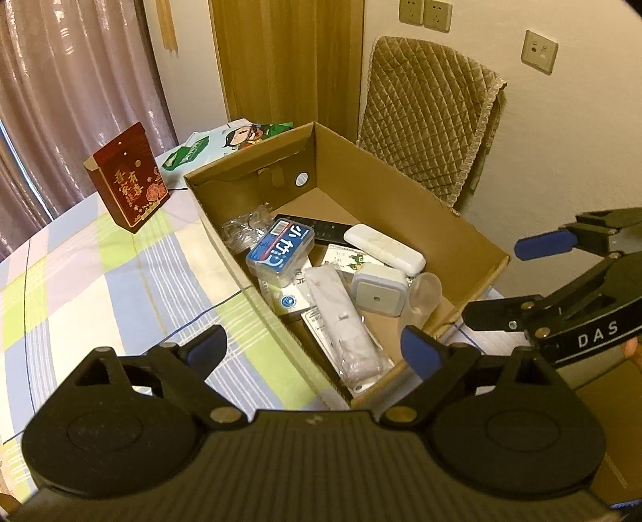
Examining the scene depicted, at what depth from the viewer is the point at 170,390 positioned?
0.066m

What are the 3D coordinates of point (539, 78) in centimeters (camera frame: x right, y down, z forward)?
(52.5, -41.6, 45.2)

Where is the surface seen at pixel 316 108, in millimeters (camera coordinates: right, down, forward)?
(6, -472, 872)

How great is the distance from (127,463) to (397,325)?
341 mm

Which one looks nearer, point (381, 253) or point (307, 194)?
point (381, 253)

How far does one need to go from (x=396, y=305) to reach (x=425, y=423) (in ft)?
0.933

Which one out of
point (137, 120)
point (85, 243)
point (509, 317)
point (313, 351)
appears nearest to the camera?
point (509, 317)

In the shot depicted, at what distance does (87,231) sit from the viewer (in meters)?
0.471

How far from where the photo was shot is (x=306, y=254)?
0.379 meters

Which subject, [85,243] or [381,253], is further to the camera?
[85,243]

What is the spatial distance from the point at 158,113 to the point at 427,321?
1484 mm

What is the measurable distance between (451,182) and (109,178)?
0.795 m

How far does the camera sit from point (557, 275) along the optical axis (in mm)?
684

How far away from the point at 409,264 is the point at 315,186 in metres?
0.238

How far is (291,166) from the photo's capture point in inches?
17.61

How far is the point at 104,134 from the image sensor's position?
1.099 metres

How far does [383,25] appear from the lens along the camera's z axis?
0.696 metres

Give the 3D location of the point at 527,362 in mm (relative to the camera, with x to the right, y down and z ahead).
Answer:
(67, 33, 72)

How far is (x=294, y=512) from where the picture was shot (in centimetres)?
3.4

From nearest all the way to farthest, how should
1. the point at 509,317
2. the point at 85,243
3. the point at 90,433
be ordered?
1. the point at 90,433
2. the point at 509,317
3. the point at 85,243

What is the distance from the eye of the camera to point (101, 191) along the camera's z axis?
403 mm

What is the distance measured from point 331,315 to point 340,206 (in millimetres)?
226

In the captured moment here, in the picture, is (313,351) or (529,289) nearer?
(313,351)
